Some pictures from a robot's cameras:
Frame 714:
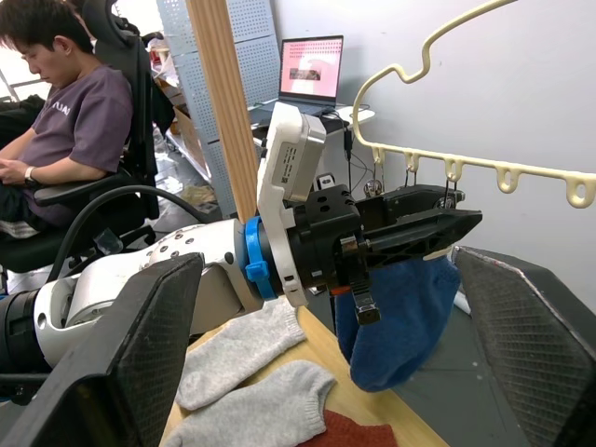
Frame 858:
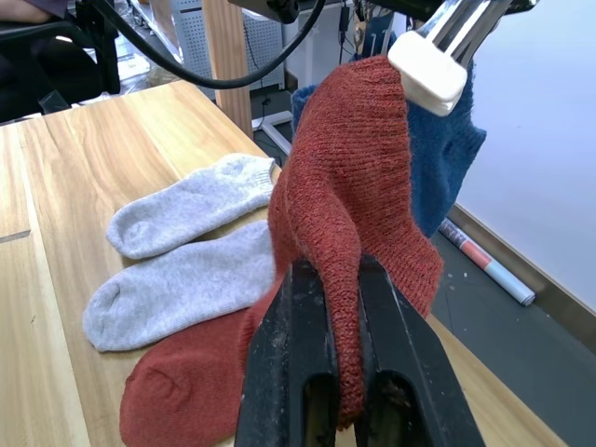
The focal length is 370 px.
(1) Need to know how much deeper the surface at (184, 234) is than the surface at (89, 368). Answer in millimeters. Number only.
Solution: 77
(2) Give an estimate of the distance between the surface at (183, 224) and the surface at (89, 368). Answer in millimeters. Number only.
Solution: 144
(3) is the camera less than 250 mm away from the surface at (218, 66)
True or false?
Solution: false
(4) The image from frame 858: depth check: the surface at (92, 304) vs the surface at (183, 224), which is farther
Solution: surface at (183, 224)
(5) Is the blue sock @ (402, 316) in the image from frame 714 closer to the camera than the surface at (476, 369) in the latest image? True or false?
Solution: false
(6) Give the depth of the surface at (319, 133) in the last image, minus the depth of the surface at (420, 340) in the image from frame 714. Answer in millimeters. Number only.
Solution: -233
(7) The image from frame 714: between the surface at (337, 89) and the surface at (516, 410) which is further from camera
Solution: surface at (337, 89)
